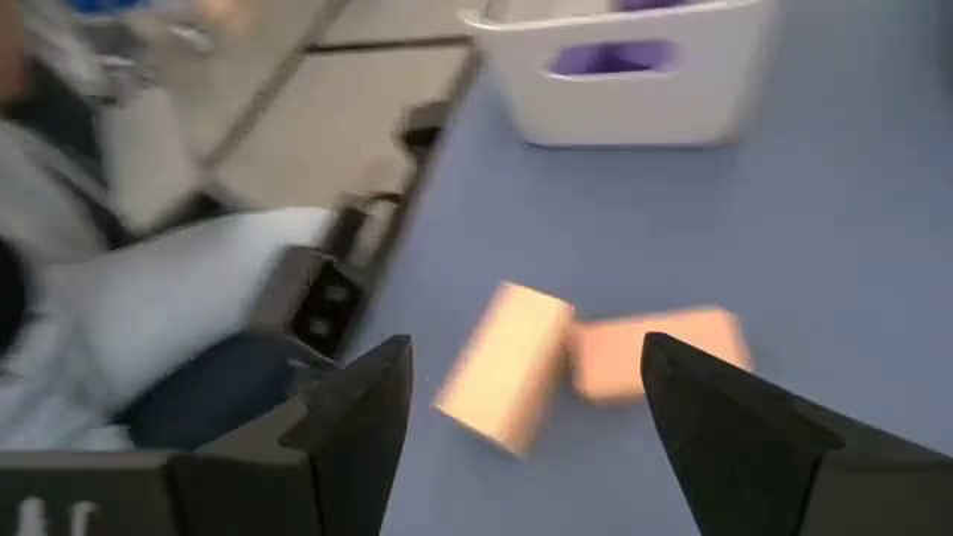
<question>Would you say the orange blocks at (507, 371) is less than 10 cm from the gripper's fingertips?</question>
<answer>yes</answer>
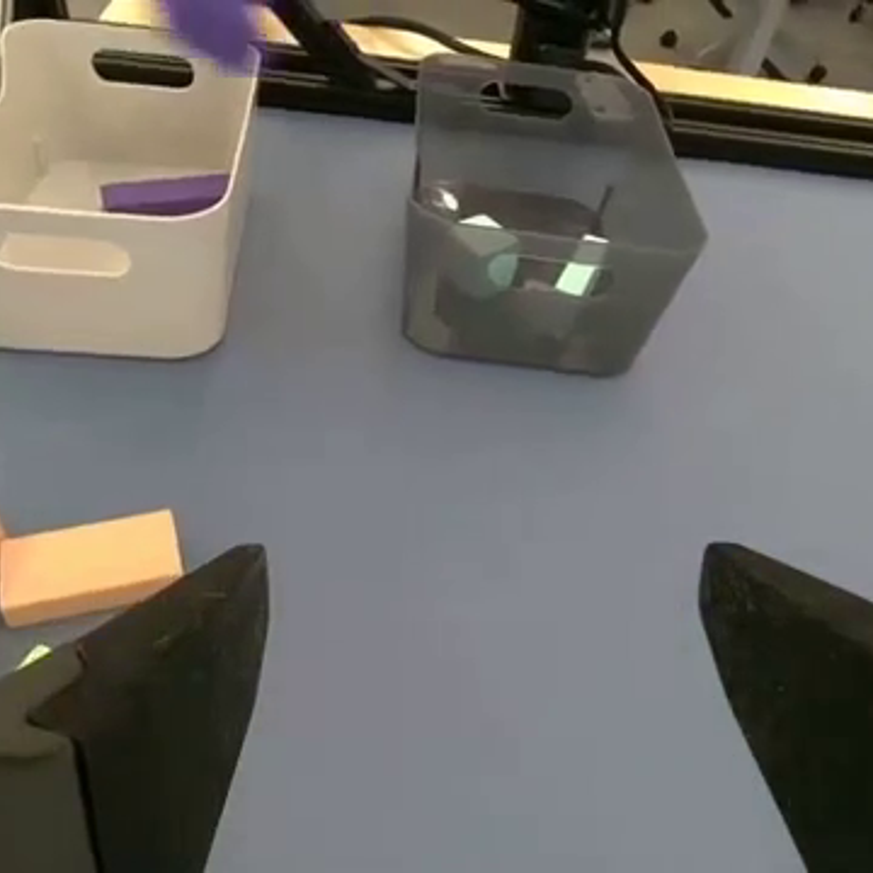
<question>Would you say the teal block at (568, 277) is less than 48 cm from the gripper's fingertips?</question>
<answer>yes</answer>
